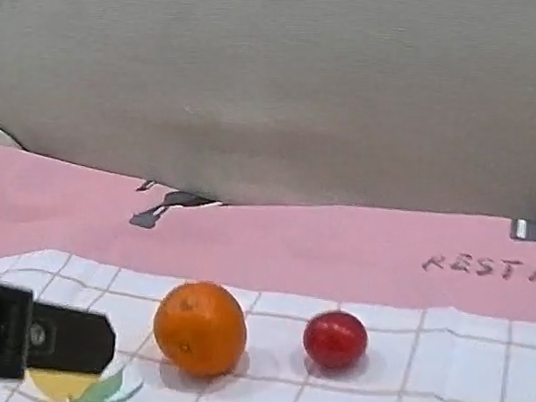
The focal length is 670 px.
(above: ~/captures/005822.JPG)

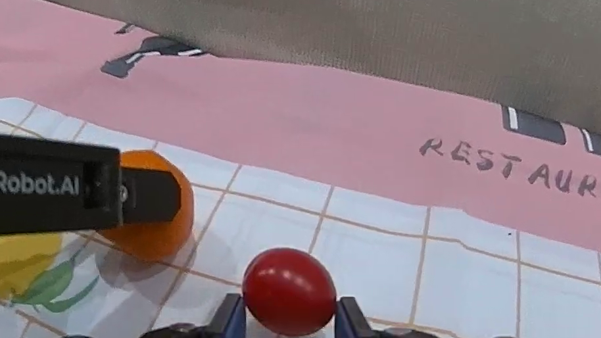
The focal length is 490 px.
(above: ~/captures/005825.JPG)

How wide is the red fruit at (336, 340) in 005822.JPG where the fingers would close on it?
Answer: 32 millimetres
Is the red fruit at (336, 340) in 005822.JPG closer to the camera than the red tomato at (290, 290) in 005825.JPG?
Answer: No
